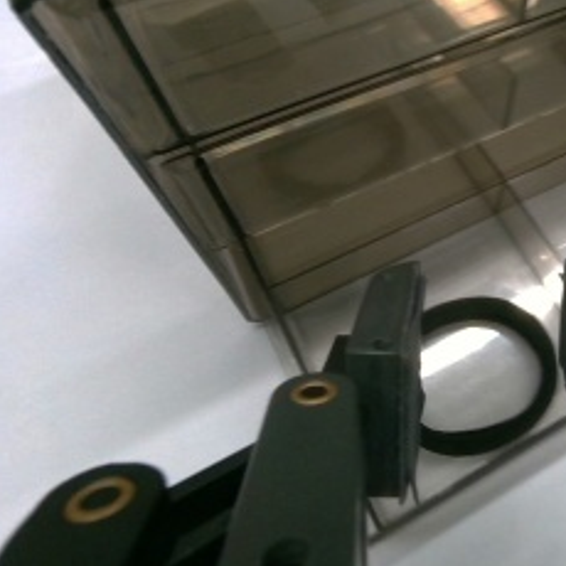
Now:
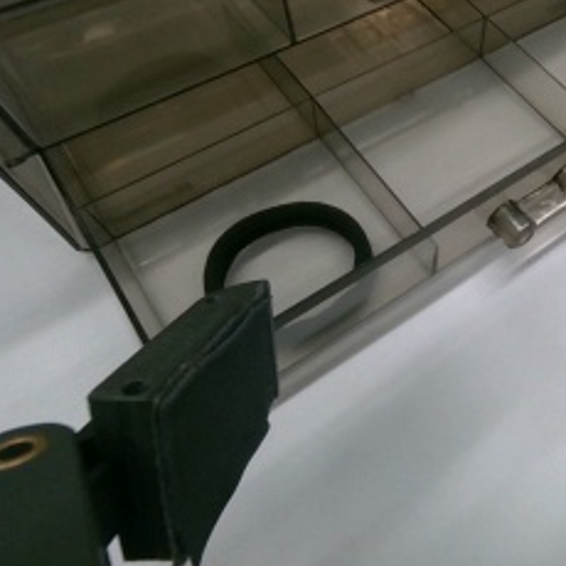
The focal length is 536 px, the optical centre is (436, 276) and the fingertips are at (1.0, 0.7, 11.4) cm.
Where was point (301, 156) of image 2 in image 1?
[474, 236]
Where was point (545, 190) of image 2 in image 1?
out of view
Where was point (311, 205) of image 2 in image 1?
[492, 301]
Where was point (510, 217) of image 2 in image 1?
out of view
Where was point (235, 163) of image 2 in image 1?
[411, 242]
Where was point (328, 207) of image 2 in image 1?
[511, 305]
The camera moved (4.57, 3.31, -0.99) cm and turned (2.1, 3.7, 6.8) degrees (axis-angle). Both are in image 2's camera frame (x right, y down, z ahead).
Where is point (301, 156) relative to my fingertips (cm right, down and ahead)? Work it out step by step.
Same point in image 1: (474, 236)
Lens distortion: small
With the camera's turn undone = (474, 236) rotated by (-2.1, -3.7, -6.8) degrees = (436, 254)
Disparity in x = 436 - 301 = 135 px
Pixels from centre = 436 - 436 = 0 px
Depth = (focal length * move right - pixels from centre * move ahead) / disparity = (536 * 4.57 - 0 * (-0.99)) / 135 = (2449.52 - 0) / 135 = 2449.52 / 135 = 18.1 cm
Right of the camera = (x - centre x) * depth / focal length = (301 - 436) * 18.1 / 536 = -4.6 cm
Down from the camera = (y - centre y) * depth / focal length = (156 - 276) * 18.1 / 536 = -4.1 cm
From the fingertips = (right, down, depth) - fingertips = (-4.6, -4.1, 18.1) - (1.0, 0.7, 11.4) = (-5.6, -4.8, 6.7) cm
Between the fingers? no
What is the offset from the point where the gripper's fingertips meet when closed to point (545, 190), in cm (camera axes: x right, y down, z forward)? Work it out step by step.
Same point in image 1: out of view, so can't triangulate
Estimated depth: about 16.0 cm
Right of the camera = (x - centre x) * depth / focal length = (545 - 436) * 16.0 / 536 = 3.3 cm
Down from the camera = (y - centre y) * depth / focal length = (190 - 276) * 16.0 / 536 = -2.6 cm
From the fingertips = (right, down, depth) - fingertips = (3.3, -2.6, 16.0) - (1.0, 0.7, 11.4) = (2.3, -3.3, 4.6) cm
Between the fingers? no
